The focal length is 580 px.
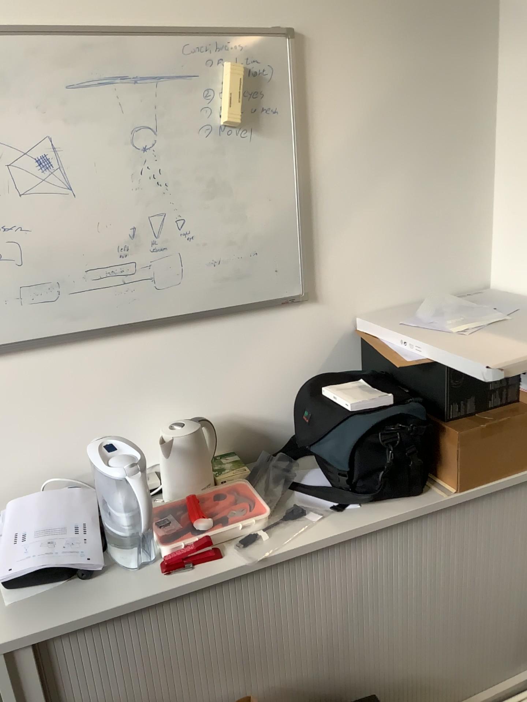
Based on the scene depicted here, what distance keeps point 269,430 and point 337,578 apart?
483mm

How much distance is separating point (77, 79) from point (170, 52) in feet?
0.75

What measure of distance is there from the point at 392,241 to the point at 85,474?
111cm

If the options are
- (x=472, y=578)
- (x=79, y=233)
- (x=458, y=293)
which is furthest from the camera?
(x=458, y=293)

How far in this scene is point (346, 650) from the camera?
150 centimetres

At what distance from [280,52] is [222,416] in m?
0.99

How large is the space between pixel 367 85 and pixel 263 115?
33 cm

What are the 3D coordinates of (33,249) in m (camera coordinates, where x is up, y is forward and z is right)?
(0.22, 1.36, -0.53)

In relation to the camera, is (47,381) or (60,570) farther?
(47,381)

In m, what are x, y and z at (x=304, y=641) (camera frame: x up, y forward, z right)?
(-0.74, 1.44, 0.10)

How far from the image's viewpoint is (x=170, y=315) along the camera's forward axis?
5.04 feet

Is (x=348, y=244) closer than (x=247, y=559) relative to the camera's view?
No

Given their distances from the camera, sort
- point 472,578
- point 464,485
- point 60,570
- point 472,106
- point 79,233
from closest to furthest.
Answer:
point 60,570, point 79,233, point 464,485, point 472,578, point 472,106

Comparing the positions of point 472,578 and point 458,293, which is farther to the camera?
point 458,293

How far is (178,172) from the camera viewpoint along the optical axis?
1449 millimetres

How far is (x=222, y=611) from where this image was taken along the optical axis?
52.2 inches

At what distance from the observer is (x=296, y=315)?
1695mm

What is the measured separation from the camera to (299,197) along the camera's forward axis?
1.61 m

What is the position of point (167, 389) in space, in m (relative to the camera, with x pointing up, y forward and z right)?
(-0.13, 1.60, -0.26)

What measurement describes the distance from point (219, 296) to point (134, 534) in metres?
0.65

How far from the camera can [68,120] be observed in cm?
133

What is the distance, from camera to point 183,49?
1.38 m

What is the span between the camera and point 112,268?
4.72 ft
